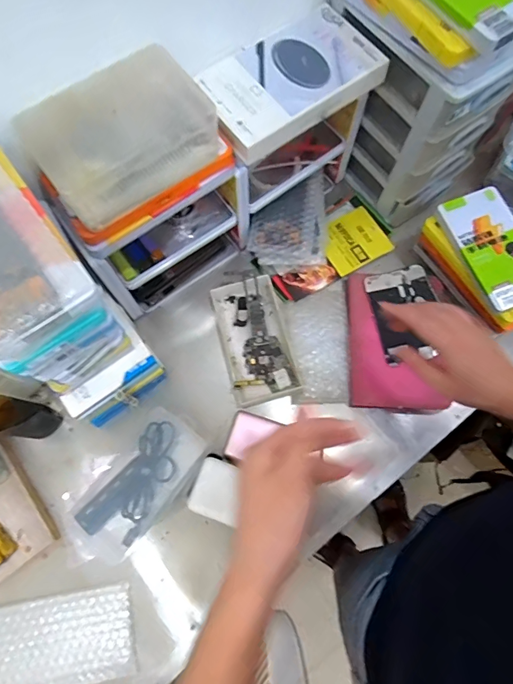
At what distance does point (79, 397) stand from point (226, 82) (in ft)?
1.334

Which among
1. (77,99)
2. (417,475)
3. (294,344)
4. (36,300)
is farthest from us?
(417,475)

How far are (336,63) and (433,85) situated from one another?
114mm

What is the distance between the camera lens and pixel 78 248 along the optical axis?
47.5cm

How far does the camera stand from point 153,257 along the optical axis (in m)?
0.556

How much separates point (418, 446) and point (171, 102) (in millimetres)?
518

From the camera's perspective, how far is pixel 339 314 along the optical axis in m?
0.641

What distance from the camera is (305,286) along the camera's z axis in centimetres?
64.9

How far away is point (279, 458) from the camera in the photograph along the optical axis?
30.8 cm

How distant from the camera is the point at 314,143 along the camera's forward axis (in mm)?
627

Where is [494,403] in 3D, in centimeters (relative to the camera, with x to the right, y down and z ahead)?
(23.4, 6.0, 41.4)

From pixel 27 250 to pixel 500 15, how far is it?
1.612ft

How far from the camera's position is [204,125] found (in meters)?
0.440

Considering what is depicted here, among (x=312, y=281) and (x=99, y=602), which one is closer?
(x=99, y=602)

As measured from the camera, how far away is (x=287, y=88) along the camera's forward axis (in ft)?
1.580

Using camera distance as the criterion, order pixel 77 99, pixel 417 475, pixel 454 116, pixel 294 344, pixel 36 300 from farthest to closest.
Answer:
pixel 417 475 → pixel 294 344 → pixel 454 116 → pixel 77 99 → pixel 36 300

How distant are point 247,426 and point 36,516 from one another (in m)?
0.298

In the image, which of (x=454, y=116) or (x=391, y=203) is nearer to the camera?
(x=454, y=116)

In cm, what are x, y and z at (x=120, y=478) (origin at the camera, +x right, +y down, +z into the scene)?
(-18.0, 18.1, 55.7)

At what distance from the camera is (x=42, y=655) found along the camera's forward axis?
0.499 metres

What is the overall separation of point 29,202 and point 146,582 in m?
0.466

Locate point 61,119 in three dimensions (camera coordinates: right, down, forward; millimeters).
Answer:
(-190, -217, 409)

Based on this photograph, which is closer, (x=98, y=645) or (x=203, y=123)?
(x=203, y=123)
